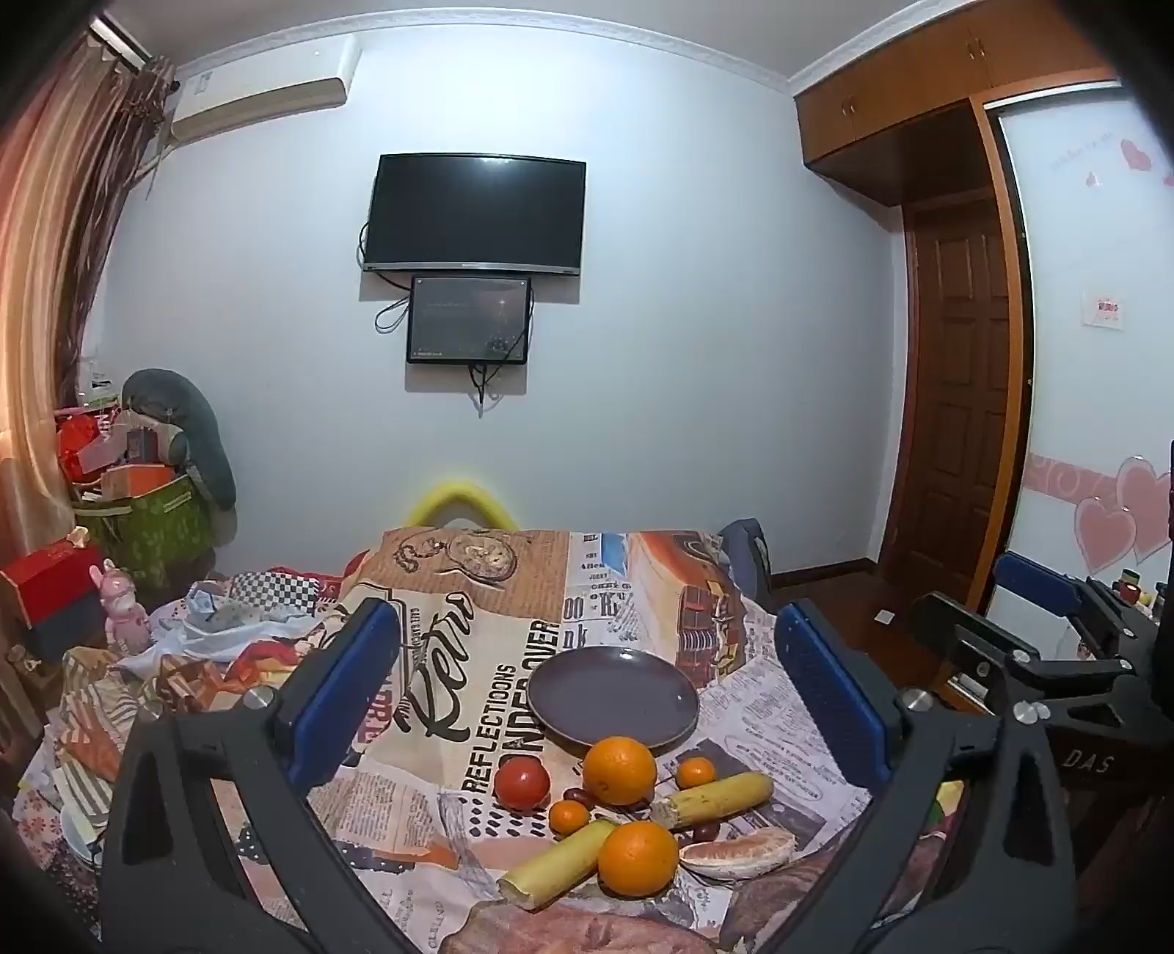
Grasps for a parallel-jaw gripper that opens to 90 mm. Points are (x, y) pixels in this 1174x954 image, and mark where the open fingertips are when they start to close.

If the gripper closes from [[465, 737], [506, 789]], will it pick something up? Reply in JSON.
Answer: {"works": false, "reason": "finger_hits_object"}

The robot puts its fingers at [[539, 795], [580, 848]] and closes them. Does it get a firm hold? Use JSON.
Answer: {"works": false, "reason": "finger_hits_object"}

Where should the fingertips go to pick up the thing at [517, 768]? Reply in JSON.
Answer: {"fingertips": [[483, 792], [561, 792]]}

